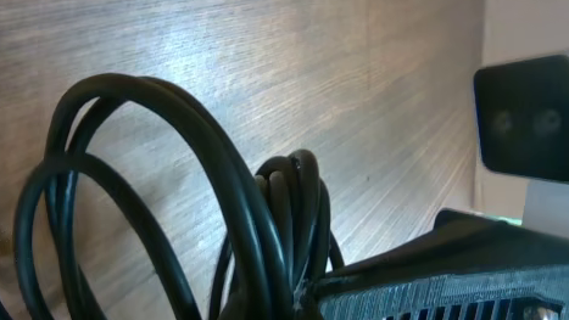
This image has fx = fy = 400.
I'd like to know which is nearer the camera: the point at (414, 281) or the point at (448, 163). That's the point at (414, 281).
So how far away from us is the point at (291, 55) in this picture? Approximately 28 cm.
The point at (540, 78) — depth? 13 cm from the camera.
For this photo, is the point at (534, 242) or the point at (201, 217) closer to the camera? The point at (534, 242) is closest.
